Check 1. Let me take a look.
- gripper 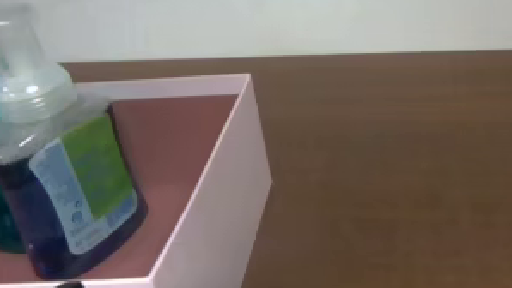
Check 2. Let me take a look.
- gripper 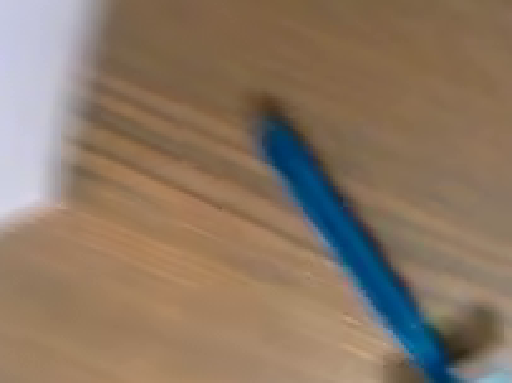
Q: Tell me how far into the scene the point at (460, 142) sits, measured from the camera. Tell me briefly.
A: Roughly 26.7 cm from the viewpoint.
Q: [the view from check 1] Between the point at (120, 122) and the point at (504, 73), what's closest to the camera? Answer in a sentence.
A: The point at (120, 122) is nearer.
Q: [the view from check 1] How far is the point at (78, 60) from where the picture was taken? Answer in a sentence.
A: It's roughly 74.9 cm from the lens.
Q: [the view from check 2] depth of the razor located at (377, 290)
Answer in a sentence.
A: I'd say 27.3 cm.
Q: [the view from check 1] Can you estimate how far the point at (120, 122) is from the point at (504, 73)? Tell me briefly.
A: Somewhere around 36.2 cm.
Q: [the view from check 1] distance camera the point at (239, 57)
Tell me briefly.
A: About 67.6 cm.
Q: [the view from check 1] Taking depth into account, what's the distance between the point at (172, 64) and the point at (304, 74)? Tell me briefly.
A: approx 17.5 cm
